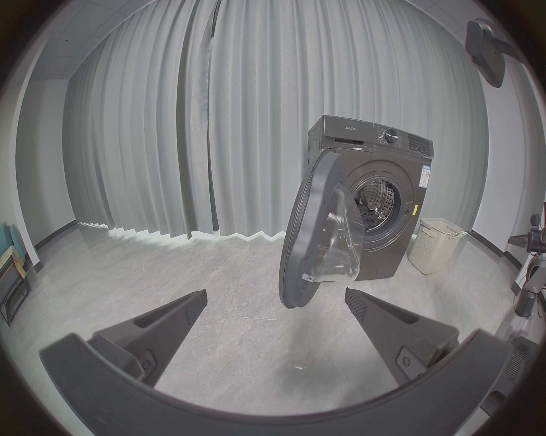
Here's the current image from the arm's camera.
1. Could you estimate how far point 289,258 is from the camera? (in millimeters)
243 mm
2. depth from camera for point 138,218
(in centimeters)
111.9 cm
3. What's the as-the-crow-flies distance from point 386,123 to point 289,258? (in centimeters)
135.6 cm
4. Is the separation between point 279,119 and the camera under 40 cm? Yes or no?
no
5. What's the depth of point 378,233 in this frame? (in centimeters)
67.1 cm
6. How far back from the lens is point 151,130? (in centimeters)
80.5 cm
